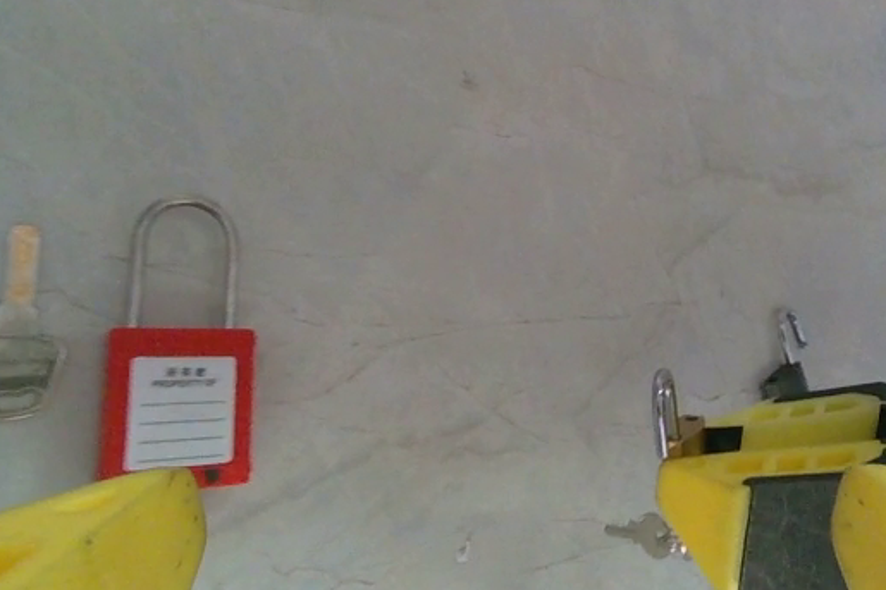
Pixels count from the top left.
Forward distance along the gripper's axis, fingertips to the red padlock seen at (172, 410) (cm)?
Looks like 8.0 cm.
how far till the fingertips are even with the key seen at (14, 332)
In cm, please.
It's 8.8 cm.
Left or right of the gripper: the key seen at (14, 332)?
Hmm, left.
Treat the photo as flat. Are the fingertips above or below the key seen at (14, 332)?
In the photo, the fingertips are below the key seen at (14, 332).
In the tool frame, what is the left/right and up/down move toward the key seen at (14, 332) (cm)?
To center the key seen at (14, 332) on the tool axis, the gripper moves 13.8 cm to the left and 3.0 cm down.
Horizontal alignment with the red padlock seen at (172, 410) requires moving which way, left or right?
Should be left.
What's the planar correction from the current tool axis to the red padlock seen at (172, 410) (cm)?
Shift 9.5 cm to the left and 5.0 cm down.
